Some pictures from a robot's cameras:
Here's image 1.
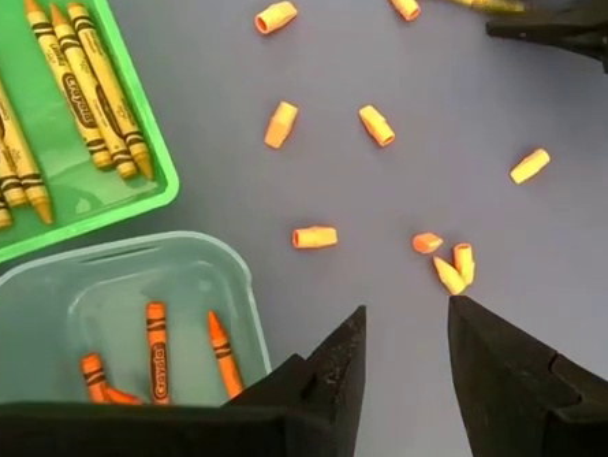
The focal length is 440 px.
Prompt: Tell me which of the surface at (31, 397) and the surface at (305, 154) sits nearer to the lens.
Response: the surface at (31, 397)

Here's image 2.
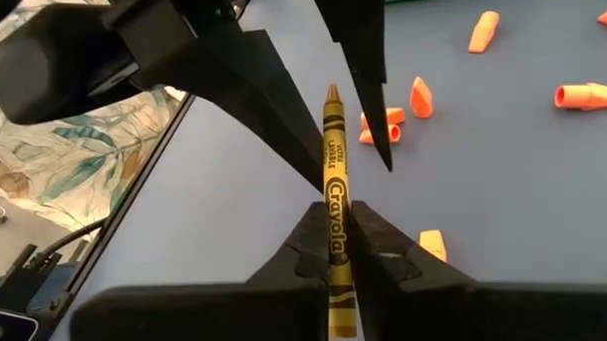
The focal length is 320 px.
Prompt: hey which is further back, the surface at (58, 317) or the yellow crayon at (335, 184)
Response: the surface at (58, 317)

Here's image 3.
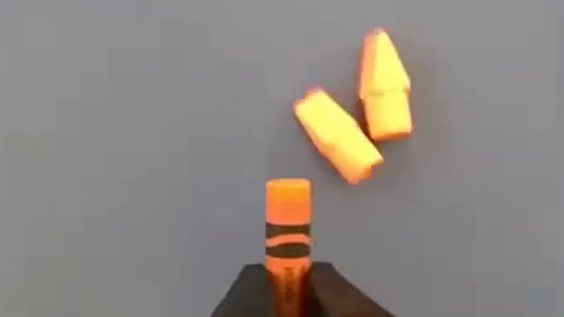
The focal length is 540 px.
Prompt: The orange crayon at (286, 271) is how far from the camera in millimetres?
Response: 98 mm

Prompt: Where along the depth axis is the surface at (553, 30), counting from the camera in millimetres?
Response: 141 mm

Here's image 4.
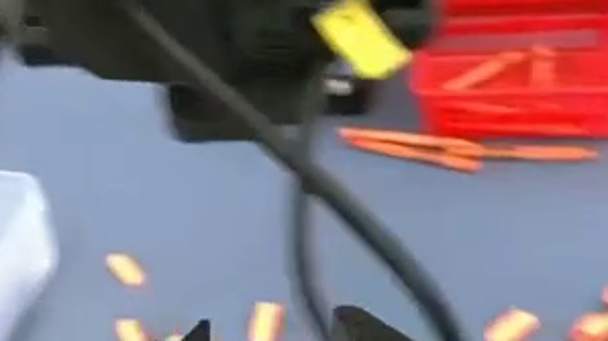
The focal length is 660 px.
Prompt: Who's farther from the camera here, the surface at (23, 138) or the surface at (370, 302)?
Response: the surface at (23, 138)

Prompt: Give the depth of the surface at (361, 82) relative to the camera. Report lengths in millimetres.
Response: 515 mm

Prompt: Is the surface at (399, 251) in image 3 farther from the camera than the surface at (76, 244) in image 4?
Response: no

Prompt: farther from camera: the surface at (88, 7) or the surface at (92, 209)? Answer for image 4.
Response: the surface at (92, 209)

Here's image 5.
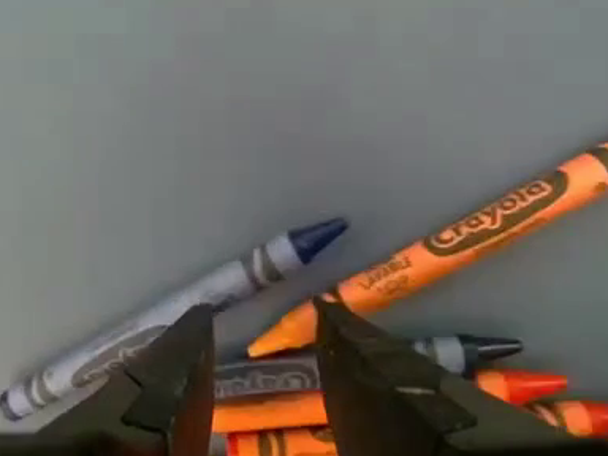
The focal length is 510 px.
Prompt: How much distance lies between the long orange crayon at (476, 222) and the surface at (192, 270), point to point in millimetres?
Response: 58 mm

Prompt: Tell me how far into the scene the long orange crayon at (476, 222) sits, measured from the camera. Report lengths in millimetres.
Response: 106 mm

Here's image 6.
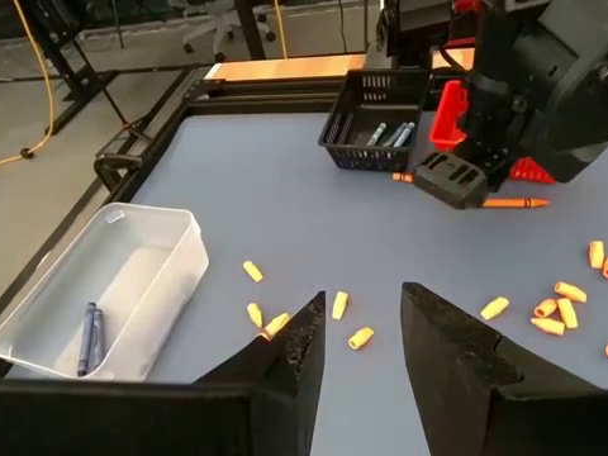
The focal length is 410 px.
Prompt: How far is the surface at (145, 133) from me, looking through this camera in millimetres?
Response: 2398 mm

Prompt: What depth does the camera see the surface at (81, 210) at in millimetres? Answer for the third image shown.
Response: 137 mm

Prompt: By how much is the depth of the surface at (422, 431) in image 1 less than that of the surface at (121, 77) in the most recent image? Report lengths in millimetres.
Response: 2726 mm

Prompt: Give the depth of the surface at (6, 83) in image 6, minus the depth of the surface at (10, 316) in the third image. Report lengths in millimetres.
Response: 3227 mm

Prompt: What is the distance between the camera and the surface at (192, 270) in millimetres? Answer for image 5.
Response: 110 mm

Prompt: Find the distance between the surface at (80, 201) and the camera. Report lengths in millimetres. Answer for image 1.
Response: 237 mm

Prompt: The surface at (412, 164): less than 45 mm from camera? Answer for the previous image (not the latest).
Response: no

